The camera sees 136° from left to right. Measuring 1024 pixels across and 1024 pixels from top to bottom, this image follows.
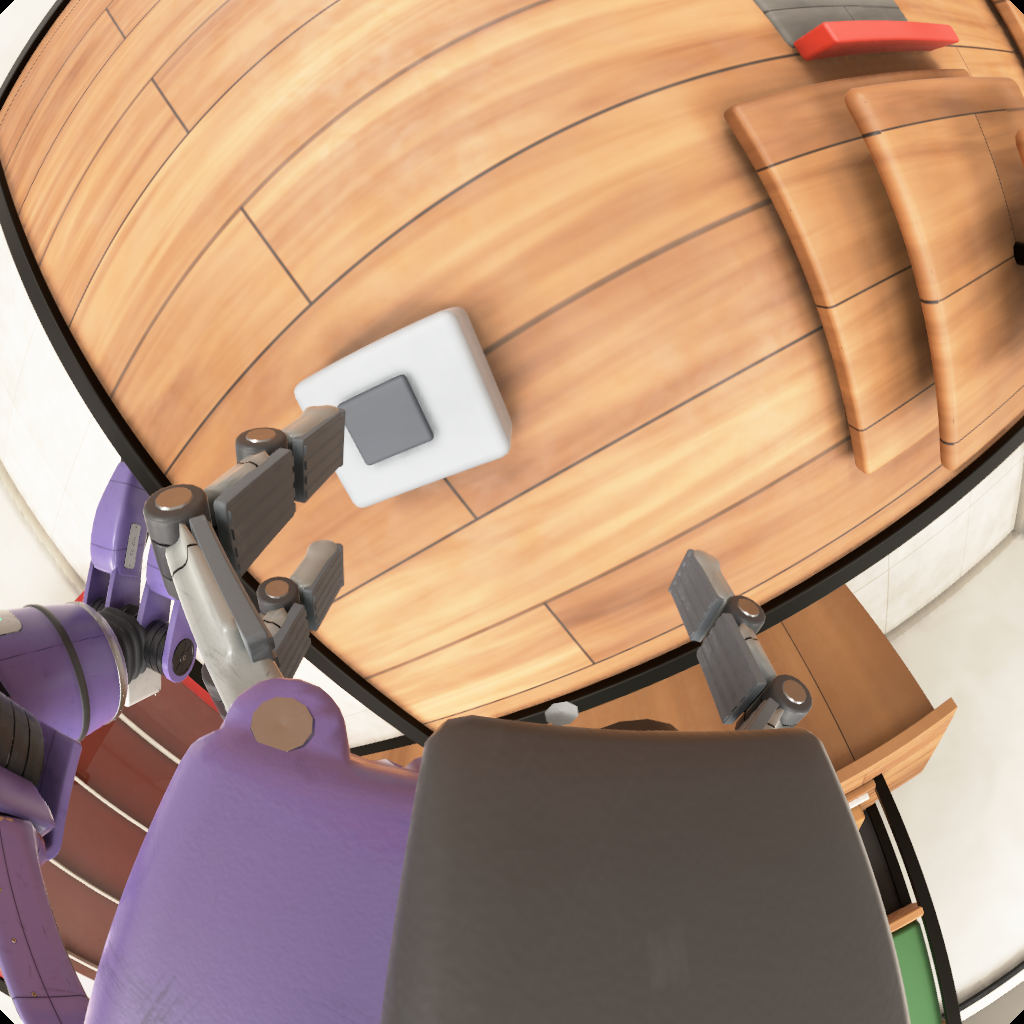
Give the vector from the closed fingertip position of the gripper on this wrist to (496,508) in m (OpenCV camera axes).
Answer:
(-0.014, -0.013, 0.201)

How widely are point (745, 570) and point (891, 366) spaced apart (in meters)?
0.240

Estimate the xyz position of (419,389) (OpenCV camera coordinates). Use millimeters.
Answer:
(-55, -73, 247)

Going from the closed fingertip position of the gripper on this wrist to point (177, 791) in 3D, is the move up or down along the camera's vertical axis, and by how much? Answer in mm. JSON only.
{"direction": "down", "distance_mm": 19}

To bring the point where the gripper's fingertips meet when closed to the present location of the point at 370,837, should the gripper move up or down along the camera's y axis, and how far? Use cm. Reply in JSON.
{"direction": "down", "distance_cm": 2.0}

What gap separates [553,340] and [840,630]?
55.49 inches

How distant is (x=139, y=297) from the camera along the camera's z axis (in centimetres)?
25.3

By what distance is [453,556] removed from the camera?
380 millimetres

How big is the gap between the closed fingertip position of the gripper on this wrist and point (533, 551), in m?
0.223

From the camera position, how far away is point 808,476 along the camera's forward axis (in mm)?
330

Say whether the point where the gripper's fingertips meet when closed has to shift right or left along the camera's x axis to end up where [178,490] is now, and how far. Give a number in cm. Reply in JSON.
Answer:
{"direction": "left", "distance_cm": 7.1}

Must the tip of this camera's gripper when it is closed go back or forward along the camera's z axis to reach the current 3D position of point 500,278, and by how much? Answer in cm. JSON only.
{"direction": "forward", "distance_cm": 11.1}

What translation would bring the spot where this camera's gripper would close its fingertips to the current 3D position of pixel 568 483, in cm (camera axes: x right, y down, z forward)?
(4.4, -3.3, 18.8)

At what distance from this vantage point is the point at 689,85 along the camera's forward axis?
17.9 centimetres

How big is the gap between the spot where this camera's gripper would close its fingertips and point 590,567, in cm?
24.2

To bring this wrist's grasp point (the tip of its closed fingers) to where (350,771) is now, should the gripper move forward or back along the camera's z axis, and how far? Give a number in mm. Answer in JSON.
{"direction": "back", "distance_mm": 117}

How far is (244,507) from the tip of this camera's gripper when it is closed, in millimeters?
95

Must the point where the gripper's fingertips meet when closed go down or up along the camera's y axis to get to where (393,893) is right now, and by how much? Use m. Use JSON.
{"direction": "down", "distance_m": 0.024}

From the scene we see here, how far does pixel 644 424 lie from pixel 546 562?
14.8 centimetres

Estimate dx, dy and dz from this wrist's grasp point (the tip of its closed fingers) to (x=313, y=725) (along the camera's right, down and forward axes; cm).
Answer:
(-2.4, 1.4, -11.3)
